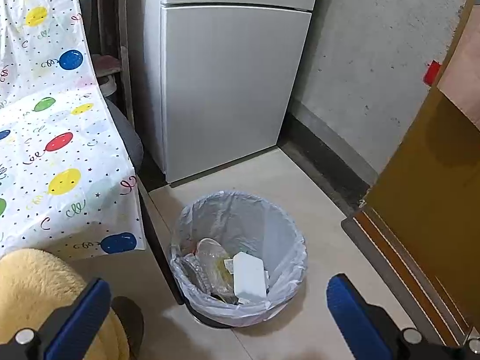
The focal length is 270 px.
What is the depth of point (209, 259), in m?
0.605
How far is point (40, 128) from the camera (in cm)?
39.9
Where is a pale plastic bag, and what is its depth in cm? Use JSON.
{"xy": [243, 221], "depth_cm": 64.1}
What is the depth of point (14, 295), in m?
0.210
